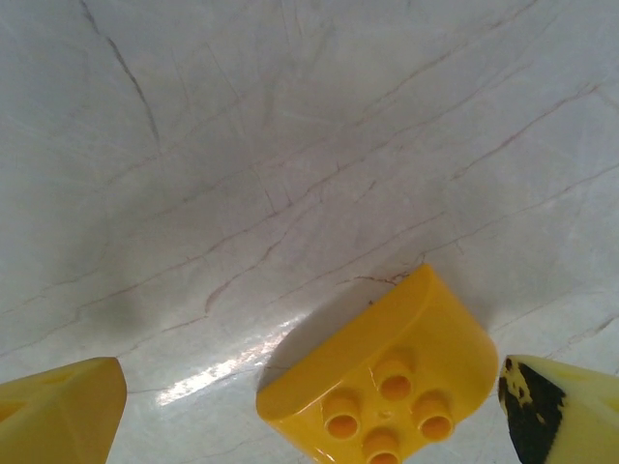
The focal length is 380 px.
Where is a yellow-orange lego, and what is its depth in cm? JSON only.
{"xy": [388, 387], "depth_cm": 9.1}
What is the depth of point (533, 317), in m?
0.110
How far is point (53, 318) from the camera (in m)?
0.103
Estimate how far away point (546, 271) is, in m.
0.105
